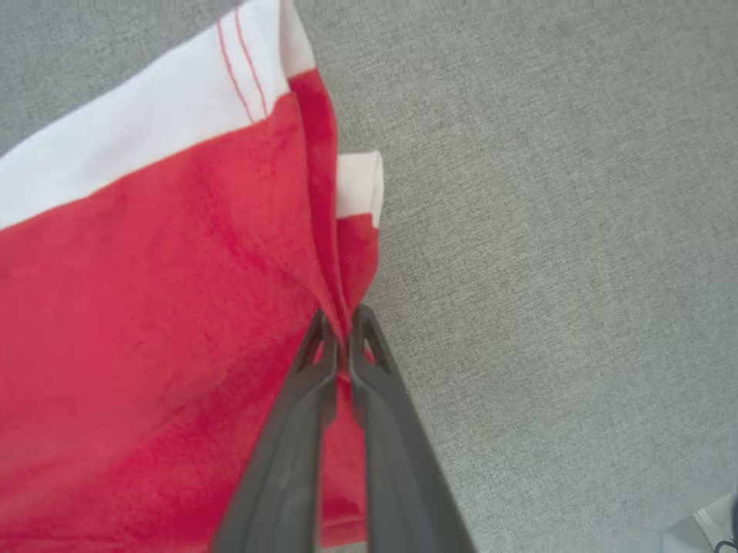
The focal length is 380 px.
how far away is the surface at (121,174) from the surface at (703,349)
Answer in meters. 0.253
For this image, determine the depth of the surface at (736,62). Answer in meters. 0.171
Q: distance between the surface at (171,82) and the surface at (736,62), in meters? 0.252
The surface at (131,220) is less than 0.077 metres from camera, true? Return a boolean. False
the depth at the surface at (439,302), in meters? 0.156
Is the surface at (418,357) in excess of 0.3 metres from the lens? Return a boolean. False
What's the camera depth reading for the surface at (171,82), in meters? 0.143
What is the distance between the camera and the surface at (703,349), in meters? 0.159
